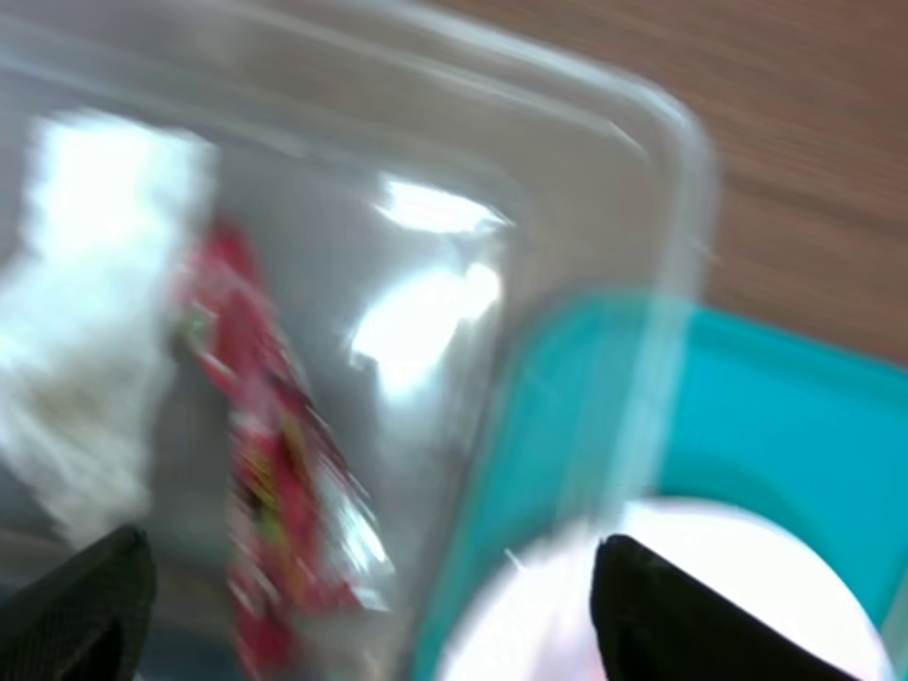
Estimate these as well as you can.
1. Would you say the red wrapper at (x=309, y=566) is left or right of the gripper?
Left
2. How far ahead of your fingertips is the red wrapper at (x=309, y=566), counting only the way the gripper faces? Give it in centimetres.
7.7 centimetres
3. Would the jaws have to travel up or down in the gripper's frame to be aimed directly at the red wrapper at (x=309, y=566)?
Down
